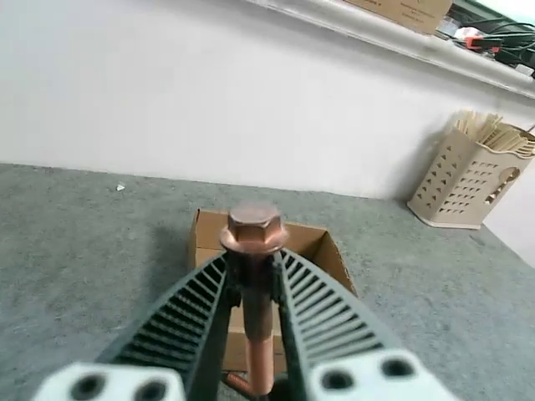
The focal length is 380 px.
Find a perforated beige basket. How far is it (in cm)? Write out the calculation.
Location: (477, 177)
Edge pixels: (443, 226), (488, 149)
Apparent size = √((488 − 443)² + (226 − 149)²) = 89 px
Actual size ≈ 15.2 cm
Depth = focal length × actual size / apparent size = 380 × 15.2 / 89 = 64.9 cm
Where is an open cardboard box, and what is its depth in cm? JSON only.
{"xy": [311, 244], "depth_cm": 44.1}
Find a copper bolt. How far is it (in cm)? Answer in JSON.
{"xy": [252, 288], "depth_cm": 11.4}
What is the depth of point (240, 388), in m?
0.293
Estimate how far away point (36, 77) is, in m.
0.395
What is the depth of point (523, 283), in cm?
58.4
